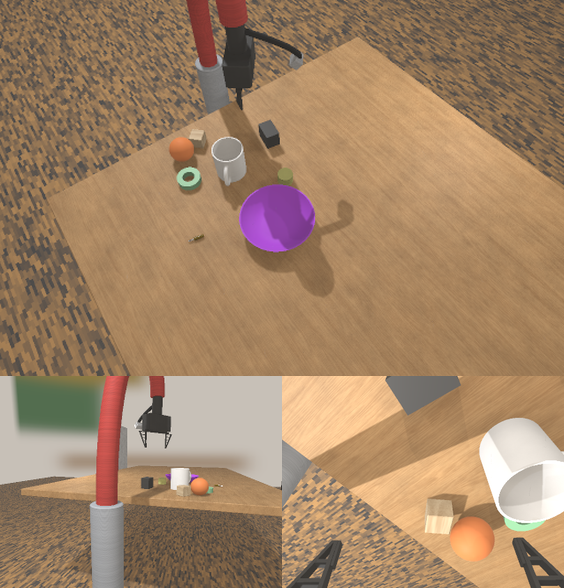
Which is nearer in depth, the mug seen at (535, 483) or point (379, 480)?
A) point (379, 480)
B) the mug seen at (535, 483)
B)
Compute the depth of the cube seen at (439, 516) in camera coordinates.
A) 4 centimetres
B) 17 centimetres
C) 34 centimetres
D) 8 centimetres
C)
depth of the ball seen at (472, 538)
A) 69 centimetres
B) 17 centimetres
C) 34 centimetres
C)
The ball seen at (472, 538) from the mug seen at (535, 483), distance?
A) 11 centimetres
B) 5 centimetres
C) 1 centimetre
D) 3 centimetres
A)
Which object lies further away from the lens, the block seen at (422, 378) or point (428, 522)?
A) point (428, 522)
B) the block seen at (422, 378)
A)
